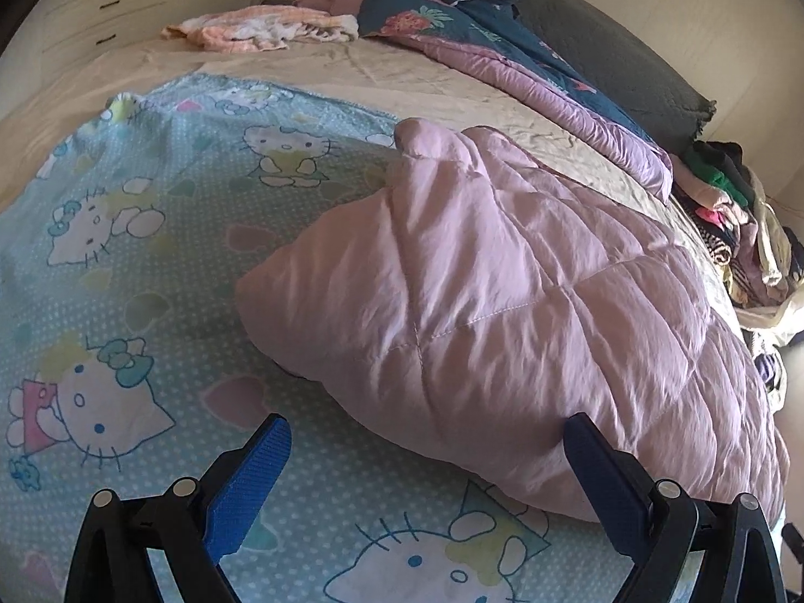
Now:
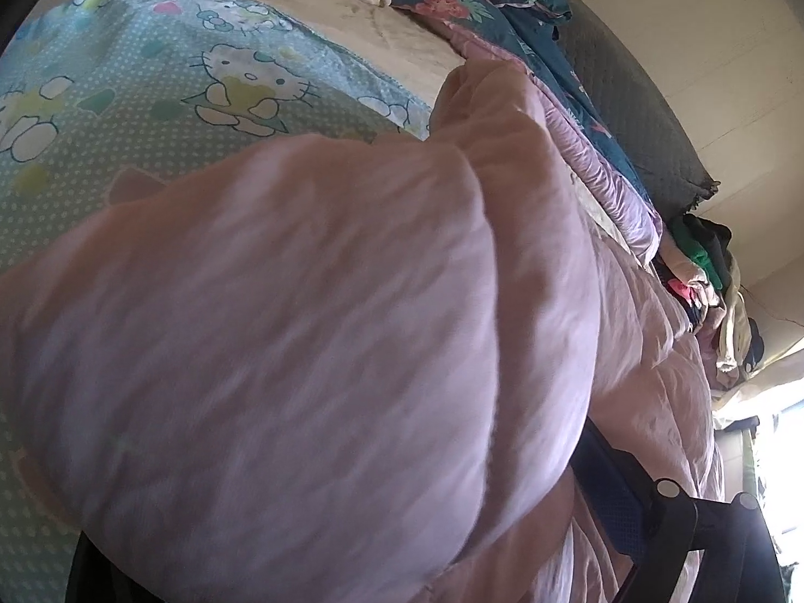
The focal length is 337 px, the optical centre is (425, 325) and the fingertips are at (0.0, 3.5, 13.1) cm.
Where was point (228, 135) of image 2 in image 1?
[292, 191]
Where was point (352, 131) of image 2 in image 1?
[372, 165]
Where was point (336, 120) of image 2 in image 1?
[358, 160]
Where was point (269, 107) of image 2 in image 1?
[309, 165]
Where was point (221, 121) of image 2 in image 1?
[281, 183]
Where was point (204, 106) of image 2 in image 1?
[264, 176]
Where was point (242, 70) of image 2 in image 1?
[278, 143]
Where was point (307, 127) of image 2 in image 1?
[340, 173]
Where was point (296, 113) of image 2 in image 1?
[329, 163]
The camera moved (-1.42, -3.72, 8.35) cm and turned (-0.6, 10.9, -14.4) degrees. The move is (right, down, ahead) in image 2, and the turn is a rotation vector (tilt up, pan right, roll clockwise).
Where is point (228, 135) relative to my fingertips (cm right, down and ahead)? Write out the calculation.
Same point in image 1: (292, 191)
Lens distortion: too large to triangulate
Estimated depth ≈ 14.4 cm
Right of the camera ≈ -11.2 cm
Down from the camera ≈ -10.8 cm
Offset = (right, down, depth) − fingertips = (-11.2, -10.8, 14.4) − (0.0, 3.5, 13.1) = (-11.2, -14.3, 1.3) cm
Between the fingers? no
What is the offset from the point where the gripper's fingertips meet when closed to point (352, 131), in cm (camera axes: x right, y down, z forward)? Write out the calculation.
Same point in image 1: (372, 165)
Lens distortion: too large to triangulate
Estimated depth ≈ 21.0 cm
Right of the camera ≈ -5.2 cm
Down from the camera ≈ -14.0 cm
Offset = (right, down, depth) − fingertips = (-5.2, -14.0, 21.0) − (0.0, 3.5, 13.1) = (-5.2, -17.5, 7.9) cm
Between the fingers? no
